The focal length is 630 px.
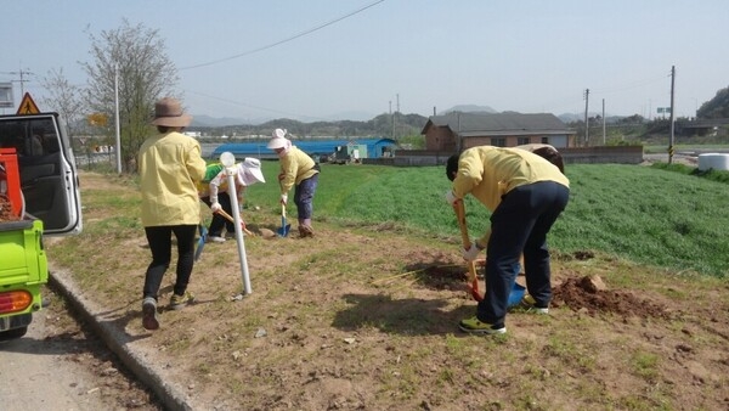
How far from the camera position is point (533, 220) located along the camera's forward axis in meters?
4.25

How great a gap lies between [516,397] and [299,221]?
18.5 ft

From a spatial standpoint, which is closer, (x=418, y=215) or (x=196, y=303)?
(x=196, y=303)

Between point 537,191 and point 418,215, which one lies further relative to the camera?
point 418,215

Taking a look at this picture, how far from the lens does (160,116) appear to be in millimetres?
5031

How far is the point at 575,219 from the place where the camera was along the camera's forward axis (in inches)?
495

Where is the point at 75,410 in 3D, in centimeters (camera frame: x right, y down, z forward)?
(-189, 134, 414)

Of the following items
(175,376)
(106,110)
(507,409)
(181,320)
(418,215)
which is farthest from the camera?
(106,110)

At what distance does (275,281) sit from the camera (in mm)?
5953

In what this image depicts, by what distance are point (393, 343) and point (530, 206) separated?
128 centimetres

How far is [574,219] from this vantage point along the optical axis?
1257 cm

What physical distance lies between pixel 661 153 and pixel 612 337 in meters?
59.6

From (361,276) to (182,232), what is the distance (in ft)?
5.71

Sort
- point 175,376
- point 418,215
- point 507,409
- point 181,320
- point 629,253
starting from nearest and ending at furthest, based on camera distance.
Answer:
point 507,409 → point 175,376 → point 181,320 → point 629,253 → point 418,215

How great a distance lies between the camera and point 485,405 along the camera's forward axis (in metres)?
3.29

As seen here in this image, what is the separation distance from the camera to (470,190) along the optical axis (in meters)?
4.63

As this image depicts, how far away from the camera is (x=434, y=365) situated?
3748 millimetres

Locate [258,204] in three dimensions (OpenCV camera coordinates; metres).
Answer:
(-2.46, -0.01, 14.61)

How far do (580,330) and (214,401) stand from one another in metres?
2.43

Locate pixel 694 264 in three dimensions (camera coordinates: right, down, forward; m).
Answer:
(4.48, 0.80, 8.56)

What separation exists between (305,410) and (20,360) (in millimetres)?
2874

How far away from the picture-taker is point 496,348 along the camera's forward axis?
3.93 metres

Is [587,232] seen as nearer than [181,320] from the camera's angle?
No
